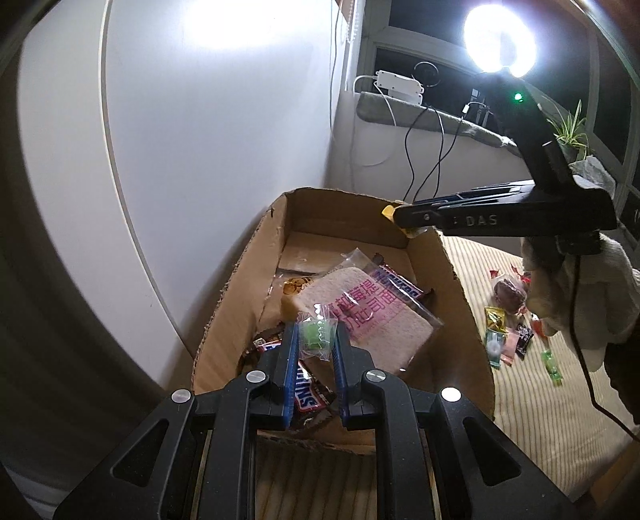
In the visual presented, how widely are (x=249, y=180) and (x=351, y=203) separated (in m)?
0.129

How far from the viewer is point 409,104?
1.609 feet

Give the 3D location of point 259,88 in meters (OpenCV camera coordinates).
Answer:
(-0.048, -0.152, 0.167)

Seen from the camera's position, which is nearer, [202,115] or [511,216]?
[511,216]

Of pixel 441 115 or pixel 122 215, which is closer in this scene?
pixel 122 215

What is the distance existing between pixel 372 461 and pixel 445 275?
0.165 m

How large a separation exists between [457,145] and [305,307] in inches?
24.10

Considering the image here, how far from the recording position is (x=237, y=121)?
0.157 meters

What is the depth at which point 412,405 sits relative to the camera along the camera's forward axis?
62 mm

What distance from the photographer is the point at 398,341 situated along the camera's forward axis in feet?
0.526

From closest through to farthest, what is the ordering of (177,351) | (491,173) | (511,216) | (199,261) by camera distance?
1. (511,216)
2. (177,351)
3. (199,261)
4. (491,173)

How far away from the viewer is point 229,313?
152 millimetres

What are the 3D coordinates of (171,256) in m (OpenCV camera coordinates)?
(-0.085, -0.006, 0.129)

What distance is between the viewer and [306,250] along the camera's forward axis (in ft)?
0.923

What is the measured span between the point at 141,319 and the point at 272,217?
0.167m

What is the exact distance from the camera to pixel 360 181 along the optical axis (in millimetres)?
658

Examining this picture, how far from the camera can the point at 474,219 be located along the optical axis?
11.6 centimetres
